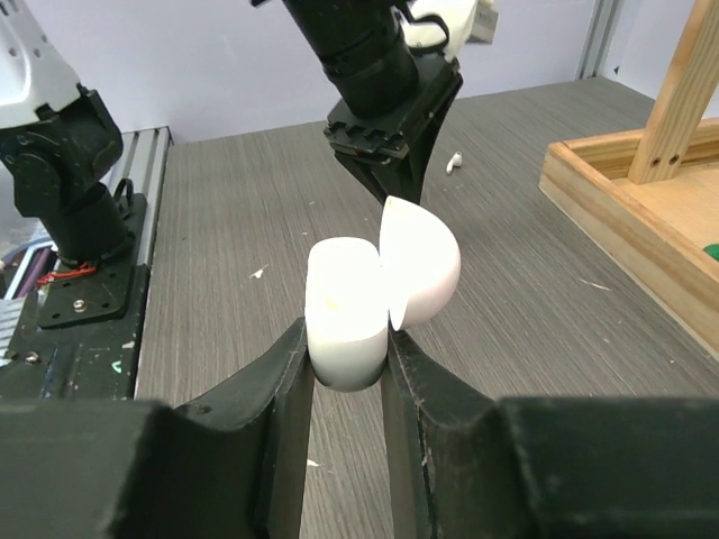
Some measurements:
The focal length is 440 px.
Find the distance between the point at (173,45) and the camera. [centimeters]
Around 60.3 centimeters

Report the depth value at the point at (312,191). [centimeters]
Around 50.6 centimeters

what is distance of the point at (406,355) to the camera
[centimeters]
Around 10.6 centimeters

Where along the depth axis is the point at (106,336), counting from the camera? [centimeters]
Around 35.5 centimeters

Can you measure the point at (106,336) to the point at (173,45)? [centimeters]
Around 44.4 centimeters

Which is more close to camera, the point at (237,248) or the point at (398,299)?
The point at (398,299)

